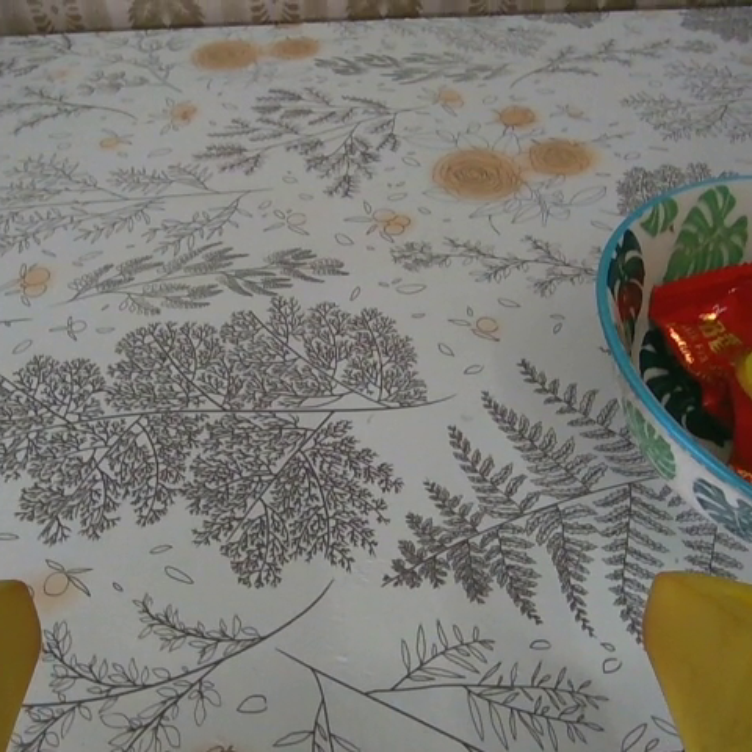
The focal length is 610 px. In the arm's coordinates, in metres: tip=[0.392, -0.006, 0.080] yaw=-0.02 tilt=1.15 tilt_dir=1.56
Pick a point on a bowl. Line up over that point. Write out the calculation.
Bowl: pixel (697, 235)
Spot straight below the gripper: (349, 709)
Offset right in the picture ≈ 0.107 m
Offset up in the picture ≈ 0.112 m
Picture right, in the arm's axes = (cos(yaw), sin(yaw)) = (cos(-0.02), sin(-0.02)) = (1.000, -0.020)
Picture up, in the arm's axes = (-sin(yaw), cos(yaw)) = (0.020, 1.000)
Move = offset right × picture right + offset up × picture up = 0.107 × (1.000, -0.020) + 0.112 × (0.020, 1.000) = (0.109, 0.110) m
New position = tip + move = (0.392, -0.006) + (0.109, 0.110) = (0.501, 0.104) m
Distance to move = √(0.109² + 0.110²) = 0.155 m
Lined up before the move (within 0.02 m)? 0.155 ≥ 0.02, so no
